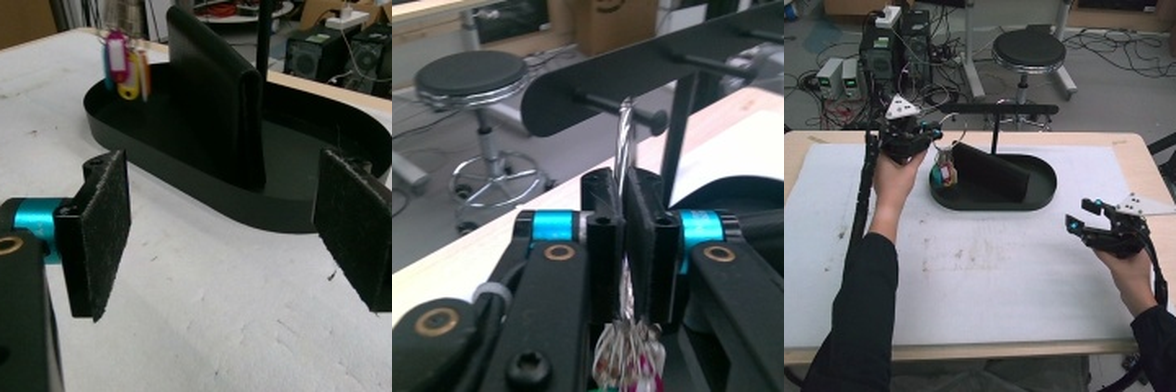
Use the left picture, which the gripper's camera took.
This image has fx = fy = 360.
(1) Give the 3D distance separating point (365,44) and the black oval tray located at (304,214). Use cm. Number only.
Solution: 155.3
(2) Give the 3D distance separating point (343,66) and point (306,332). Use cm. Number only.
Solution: 165.4
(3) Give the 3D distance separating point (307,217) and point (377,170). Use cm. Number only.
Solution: 9.0
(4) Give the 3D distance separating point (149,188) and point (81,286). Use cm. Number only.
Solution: 20.7
